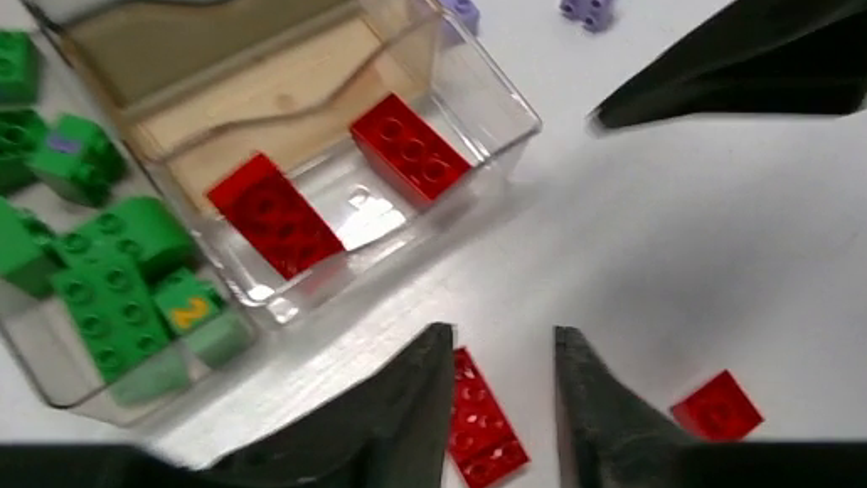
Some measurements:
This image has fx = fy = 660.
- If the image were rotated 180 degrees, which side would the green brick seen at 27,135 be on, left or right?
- Right
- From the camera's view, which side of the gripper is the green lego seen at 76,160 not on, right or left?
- Right
